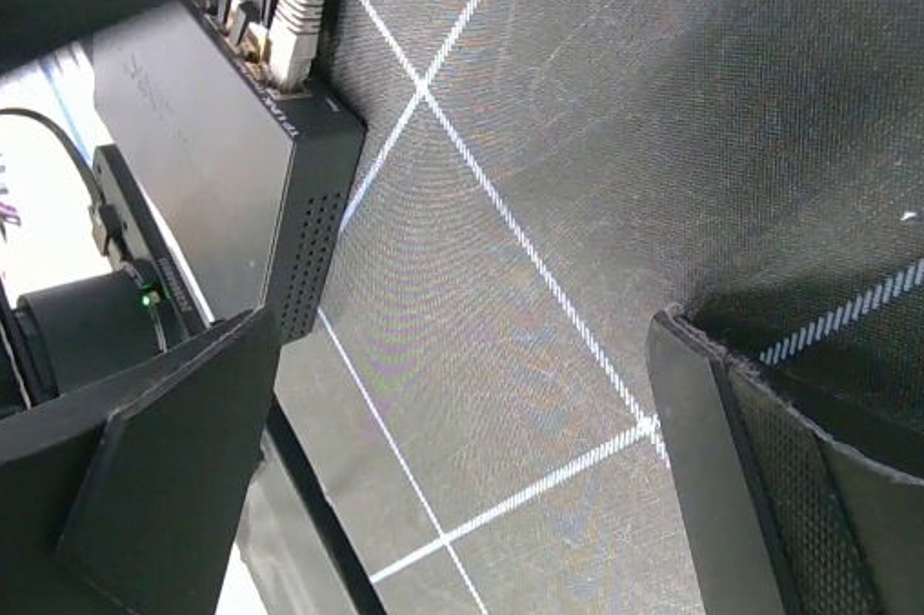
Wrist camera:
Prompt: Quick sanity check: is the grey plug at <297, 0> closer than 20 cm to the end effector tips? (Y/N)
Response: Y

